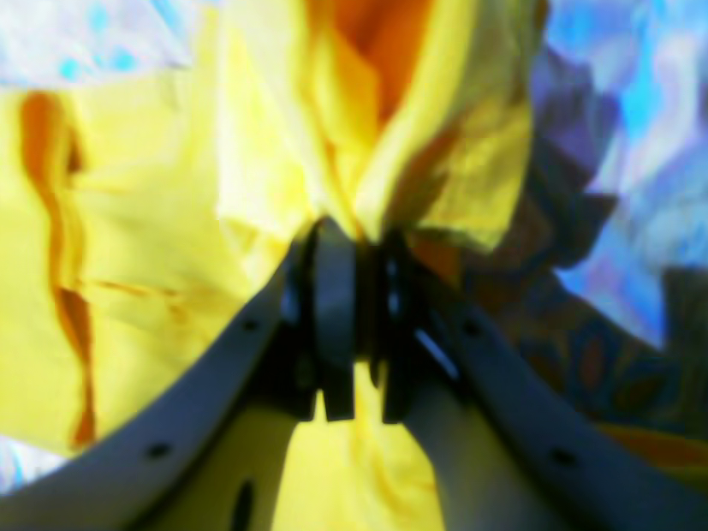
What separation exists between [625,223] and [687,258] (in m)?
0.021

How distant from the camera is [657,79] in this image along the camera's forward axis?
147mm

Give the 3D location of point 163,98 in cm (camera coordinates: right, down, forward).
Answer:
(-8.7, -7.6, 21.8)

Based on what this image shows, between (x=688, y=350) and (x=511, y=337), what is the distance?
0.055 meters

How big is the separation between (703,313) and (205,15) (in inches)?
9.02

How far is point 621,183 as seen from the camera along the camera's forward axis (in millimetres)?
153

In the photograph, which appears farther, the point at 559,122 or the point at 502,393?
the point at 559,122

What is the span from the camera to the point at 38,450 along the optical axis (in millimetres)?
272

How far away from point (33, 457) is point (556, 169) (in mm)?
325

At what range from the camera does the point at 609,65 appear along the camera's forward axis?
0.497ft

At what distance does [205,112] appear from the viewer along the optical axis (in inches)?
8.16

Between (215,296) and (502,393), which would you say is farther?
(215,296)

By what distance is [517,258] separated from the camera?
6.61 inches

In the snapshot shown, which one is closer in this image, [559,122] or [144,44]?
[559,122]

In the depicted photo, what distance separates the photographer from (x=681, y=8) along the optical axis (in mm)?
143

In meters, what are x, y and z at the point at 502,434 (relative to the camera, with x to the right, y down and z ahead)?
(0.020, 0.023, 0.062)

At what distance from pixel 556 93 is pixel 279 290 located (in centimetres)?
12.4

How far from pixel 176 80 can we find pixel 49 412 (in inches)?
7.50

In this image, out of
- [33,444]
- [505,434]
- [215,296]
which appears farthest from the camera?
[33,444]

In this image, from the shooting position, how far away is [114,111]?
0.223 m

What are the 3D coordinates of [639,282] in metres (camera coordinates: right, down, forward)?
(0.094, 0.006, 0.153)

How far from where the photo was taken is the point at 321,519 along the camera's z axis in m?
0.192

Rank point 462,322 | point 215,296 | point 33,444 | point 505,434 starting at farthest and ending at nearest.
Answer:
point 33,444
point 215,296
point 462,322
point 505,434
